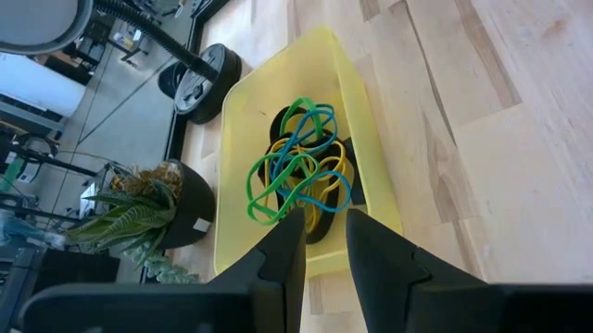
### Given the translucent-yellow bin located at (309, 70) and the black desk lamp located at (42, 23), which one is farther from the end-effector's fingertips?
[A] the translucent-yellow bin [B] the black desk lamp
[B] the black desk lamp

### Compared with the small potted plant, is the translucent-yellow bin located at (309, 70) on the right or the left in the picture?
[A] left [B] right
[B] right

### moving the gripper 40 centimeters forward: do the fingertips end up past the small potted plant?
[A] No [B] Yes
[B] Yes

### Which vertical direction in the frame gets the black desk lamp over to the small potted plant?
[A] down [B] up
[A] down

